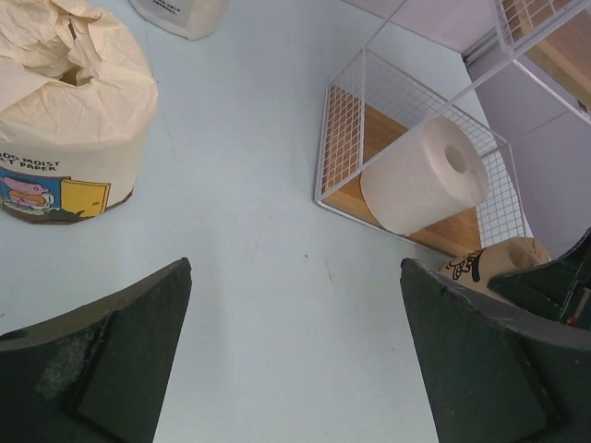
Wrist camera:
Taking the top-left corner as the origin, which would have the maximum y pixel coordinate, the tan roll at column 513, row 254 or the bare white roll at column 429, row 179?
The tan roll.
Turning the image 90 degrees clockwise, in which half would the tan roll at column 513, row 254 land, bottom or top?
Bottom.
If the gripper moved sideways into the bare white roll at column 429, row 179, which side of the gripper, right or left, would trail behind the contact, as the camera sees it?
Left.
